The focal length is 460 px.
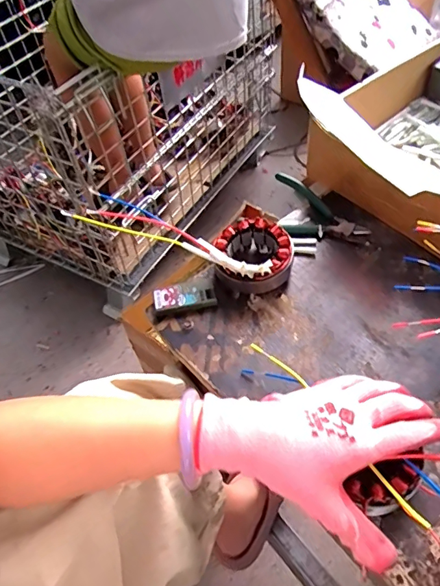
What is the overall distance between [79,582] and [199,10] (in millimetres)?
777

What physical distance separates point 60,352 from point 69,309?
13.6 centimetres

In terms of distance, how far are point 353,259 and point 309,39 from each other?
859 millimetres

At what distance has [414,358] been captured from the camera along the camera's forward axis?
0.450 meters

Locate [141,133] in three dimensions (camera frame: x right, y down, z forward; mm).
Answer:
(-159, -326, 931)

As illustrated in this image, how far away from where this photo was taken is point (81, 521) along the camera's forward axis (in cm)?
35.0

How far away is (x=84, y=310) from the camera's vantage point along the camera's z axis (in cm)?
123.9

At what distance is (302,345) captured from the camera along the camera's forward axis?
461mm

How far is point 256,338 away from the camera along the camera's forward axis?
1.532ft

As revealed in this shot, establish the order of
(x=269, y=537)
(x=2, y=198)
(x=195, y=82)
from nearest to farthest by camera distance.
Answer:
(x=269, y=537) < (x=195, y=82) < (x=2, y=198)

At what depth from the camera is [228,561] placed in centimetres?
68.7

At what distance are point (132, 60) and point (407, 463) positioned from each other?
74.0 centimetres

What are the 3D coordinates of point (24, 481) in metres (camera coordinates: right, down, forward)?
(-0.138, 0.134, 0.324)

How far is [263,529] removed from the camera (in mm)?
694

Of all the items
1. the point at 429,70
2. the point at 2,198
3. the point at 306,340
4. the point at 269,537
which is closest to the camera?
the point at 306,340

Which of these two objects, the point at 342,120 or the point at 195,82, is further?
the point at 195,82

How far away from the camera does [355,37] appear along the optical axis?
42.15 inches

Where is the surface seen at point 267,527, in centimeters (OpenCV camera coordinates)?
(7.3, 35.9, 69.8)

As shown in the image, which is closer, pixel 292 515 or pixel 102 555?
pixel 102 555

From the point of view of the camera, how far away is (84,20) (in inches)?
27.36

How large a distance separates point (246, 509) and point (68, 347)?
678 millimetres

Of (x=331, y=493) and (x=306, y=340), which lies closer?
(x=331, y=493)

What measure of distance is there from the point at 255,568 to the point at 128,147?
833mm
